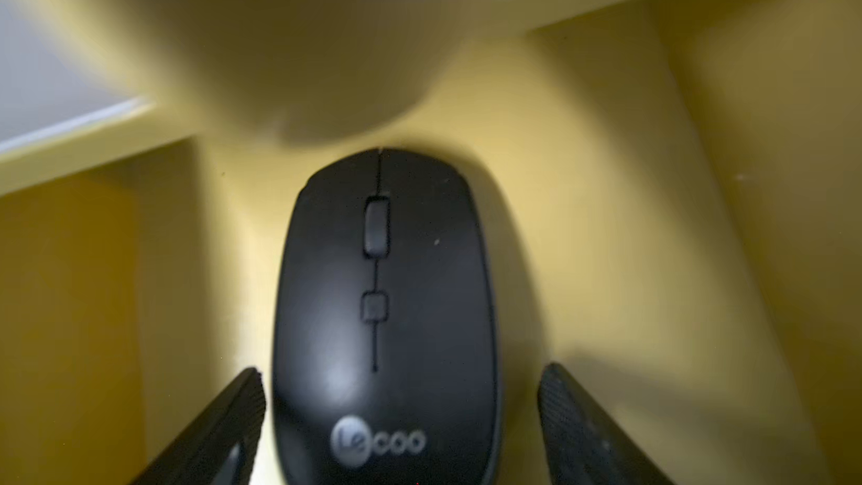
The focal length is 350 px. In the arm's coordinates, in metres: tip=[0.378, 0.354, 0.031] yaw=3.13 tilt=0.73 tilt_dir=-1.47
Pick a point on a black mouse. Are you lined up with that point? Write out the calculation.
Black mouse: at (388, 369)
Where the gripper would land if lowered straight down: (396, 392)
Error right in the picture ≈ 0.000 m
Error up in the picture ≈ 0.008 m
Picture right, in the arm's axes = (cos(yaw), sin(yaw)) = (cos(3.13), sin(3.13)) = (-1.000, 0.012)
Picture up, in the arm's axes = (-sin(yaw), cos(yaw)) = (-0.012, -1.000)
Move = error right * picture right + error up * picture up = 0.000 * (-1.000, 0.012) + 0.008 * (-0.012, -1.000) = (0.000, -0.008) m
New position = tip + move = (0.378, 0.354) + (0.000, -0.008) = (0.378, 0.346) m
Length of the move = sqrt(0.000^2 + (-0.008)^2) = 0.008 m
Lined up (within 0.02 m)? 0.008 < 0.02, so yes
